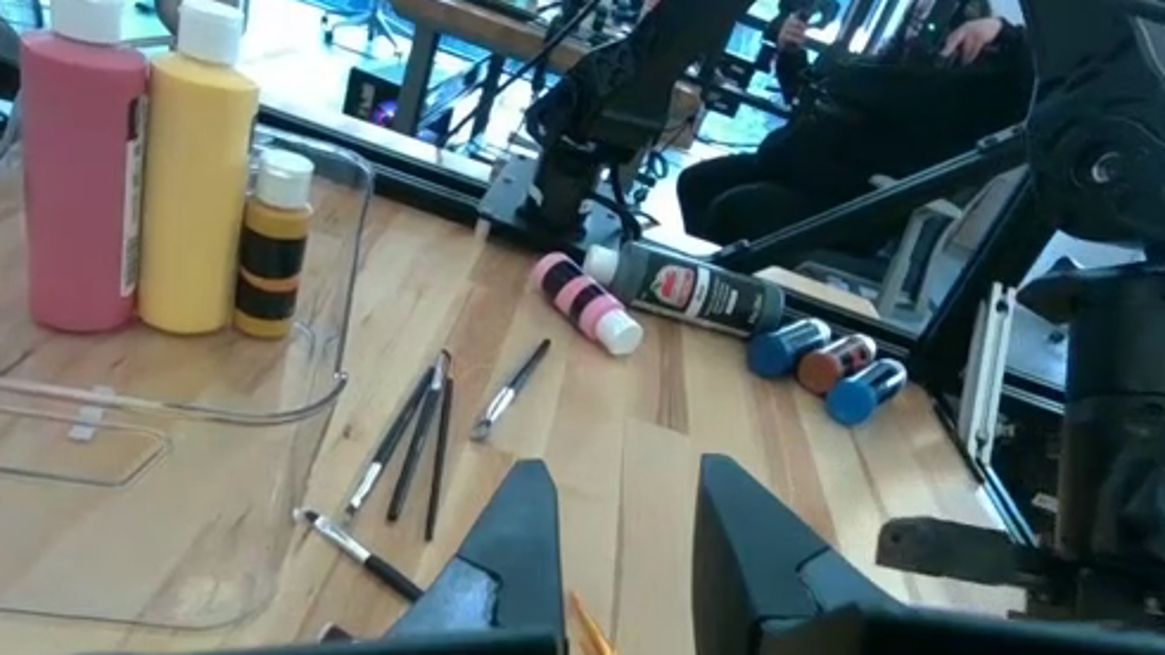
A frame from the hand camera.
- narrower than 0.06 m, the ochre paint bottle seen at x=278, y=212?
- Yes
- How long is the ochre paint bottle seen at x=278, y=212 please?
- About 0.103 m.
